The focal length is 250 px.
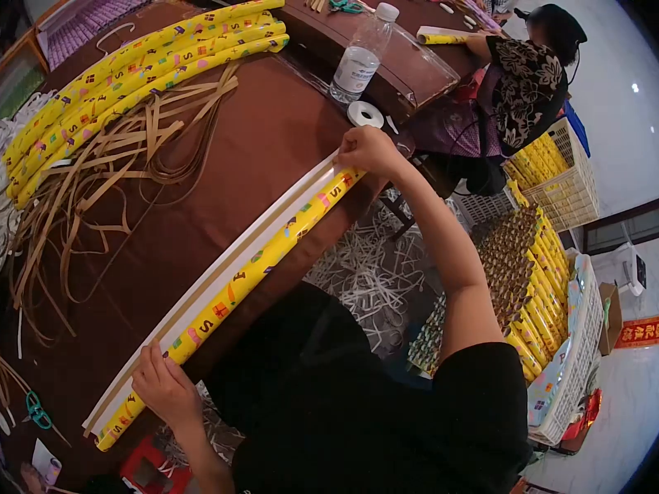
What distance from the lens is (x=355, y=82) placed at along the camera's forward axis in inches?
14.73

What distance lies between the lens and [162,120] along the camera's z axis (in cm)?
34.8

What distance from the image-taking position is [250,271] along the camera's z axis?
316 mm

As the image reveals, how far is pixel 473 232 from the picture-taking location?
0.922 m

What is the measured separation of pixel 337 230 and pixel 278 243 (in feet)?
0.332

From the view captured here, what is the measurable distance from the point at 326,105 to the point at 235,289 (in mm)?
358

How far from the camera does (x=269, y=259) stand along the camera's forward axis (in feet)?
1.070

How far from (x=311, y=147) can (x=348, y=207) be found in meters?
0.120

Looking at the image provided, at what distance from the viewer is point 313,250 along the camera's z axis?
377mm

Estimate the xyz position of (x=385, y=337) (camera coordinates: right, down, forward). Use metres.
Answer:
(0.287, 0.457, 1.199)

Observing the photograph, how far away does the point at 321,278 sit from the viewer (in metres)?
1.151

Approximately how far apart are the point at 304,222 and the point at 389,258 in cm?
97.8

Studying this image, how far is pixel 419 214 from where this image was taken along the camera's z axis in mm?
339

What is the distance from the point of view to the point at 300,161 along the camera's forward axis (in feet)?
1.275

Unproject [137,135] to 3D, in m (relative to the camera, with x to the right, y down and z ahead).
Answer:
(-0.331, -0.196, 0.314)

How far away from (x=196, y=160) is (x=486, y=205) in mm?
1471

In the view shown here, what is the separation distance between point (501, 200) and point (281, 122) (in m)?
1.326

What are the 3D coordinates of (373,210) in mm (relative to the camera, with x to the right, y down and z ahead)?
(222, -185, 1252)
